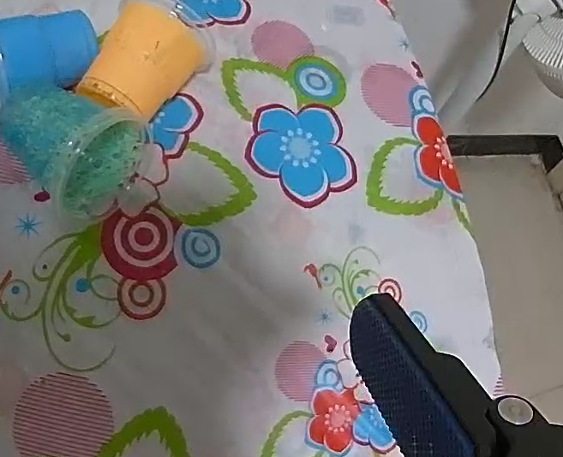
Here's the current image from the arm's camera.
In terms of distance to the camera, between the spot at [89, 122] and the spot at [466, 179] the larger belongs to the spot at [466, 179].
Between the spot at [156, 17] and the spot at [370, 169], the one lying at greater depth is the spot at [370, 169].
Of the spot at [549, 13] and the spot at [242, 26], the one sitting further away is the spot at [549, 13].
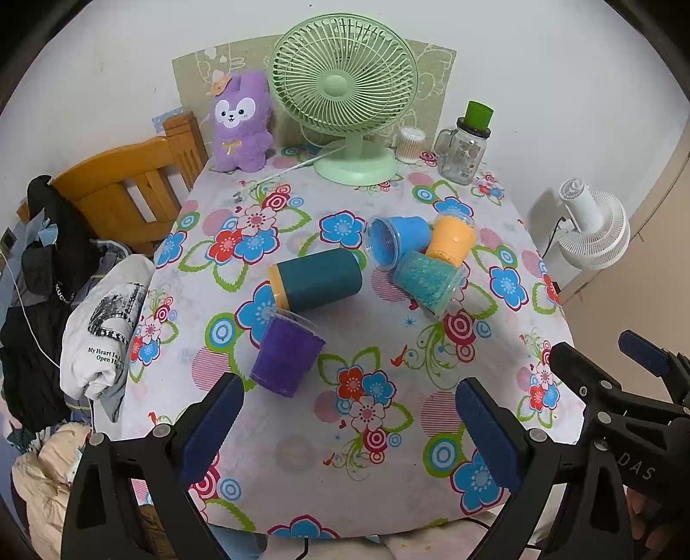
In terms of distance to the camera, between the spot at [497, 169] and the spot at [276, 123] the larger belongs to the spot at [497, 169].
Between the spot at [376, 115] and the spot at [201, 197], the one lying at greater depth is the spot at [201, 197].
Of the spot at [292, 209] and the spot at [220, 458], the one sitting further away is the spot at [292, 209].
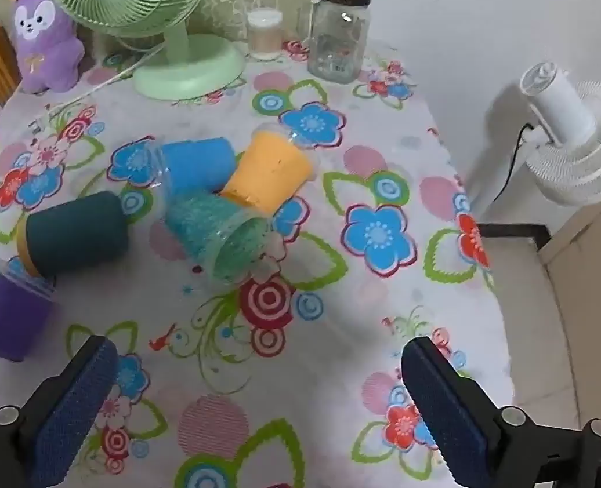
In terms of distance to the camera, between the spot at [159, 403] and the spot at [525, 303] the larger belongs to the spot at [525, 303].
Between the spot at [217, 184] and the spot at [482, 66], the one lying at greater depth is the spot at [482, 66].
